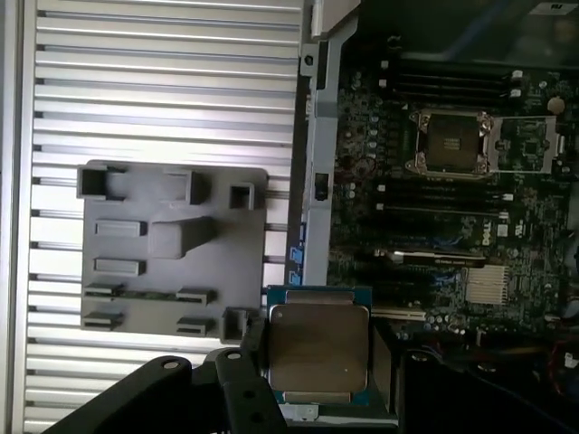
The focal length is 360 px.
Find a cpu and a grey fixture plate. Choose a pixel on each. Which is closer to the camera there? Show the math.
Cpu: pixel (319, 343), depth ≈ 15.5 cm
Grey fixture plate: pixel (173, 253), depth ≈ 29.0 cm
Comparison: 15.5 < 29.0
Closer: cpu
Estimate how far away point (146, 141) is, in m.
0.430
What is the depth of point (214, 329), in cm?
43.0
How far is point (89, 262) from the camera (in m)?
0.429
